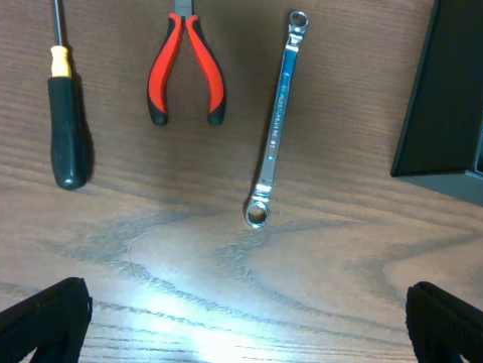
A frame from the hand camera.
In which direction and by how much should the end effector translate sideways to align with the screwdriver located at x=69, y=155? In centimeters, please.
11.8 cm to the left.
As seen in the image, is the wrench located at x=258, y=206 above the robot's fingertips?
Yes.
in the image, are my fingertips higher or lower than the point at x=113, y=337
Higher.
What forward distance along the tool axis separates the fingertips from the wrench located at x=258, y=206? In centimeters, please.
13.8 cm.
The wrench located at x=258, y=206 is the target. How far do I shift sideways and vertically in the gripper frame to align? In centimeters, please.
0.6 cm to the right; 5.0 cm down.
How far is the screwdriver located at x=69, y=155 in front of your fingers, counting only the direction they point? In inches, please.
5.0 in.
